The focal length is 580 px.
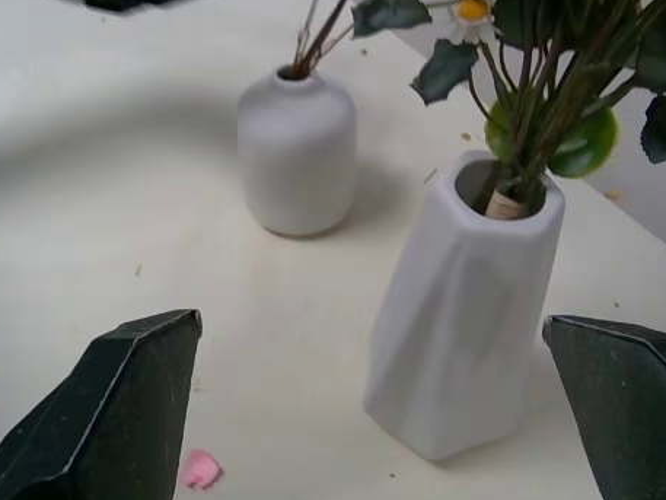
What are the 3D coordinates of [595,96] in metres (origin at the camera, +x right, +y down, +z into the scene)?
(0.075, -0.044, 0.167)

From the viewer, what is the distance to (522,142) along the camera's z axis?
188 millimetres

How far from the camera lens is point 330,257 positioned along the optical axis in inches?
14.23

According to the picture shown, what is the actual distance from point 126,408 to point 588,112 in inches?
6.20

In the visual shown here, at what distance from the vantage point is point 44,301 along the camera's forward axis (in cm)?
33.1

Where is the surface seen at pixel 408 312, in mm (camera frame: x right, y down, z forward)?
(30, 25, 226)

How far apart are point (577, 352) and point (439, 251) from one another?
0.111m

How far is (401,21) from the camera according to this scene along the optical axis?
0.606 ft

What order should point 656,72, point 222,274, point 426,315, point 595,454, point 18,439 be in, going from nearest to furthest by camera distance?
point 18,439
point 595,454
point 656,72
point 426,315
point 222,274

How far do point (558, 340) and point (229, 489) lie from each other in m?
0.209

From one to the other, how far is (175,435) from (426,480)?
207 millimetres

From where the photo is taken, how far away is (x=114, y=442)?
64 millimetres

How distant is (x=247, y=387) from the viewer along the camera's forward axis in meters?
0.297

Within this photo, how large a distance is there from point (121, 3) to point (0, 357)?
0.194m

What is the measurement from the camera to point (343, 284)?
34.7 centimetres

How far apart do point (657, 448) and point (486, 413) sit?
18.7 cm

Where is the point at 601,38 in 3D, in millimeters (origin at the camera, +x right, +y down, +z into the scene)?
(70, -55, 153)

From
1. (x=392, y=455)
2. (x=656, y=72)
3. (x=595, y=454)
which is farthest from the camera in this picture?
(x=392, y=455)

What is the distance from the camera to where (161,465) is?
0.264 feet

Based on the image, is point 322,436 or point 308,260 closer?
point 322,436

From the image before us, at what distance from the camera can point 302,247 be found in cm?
36.6

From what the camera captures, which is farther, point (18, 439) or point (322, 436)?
point (322, 436)

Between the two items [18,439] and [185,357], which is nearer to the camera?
[18,439]
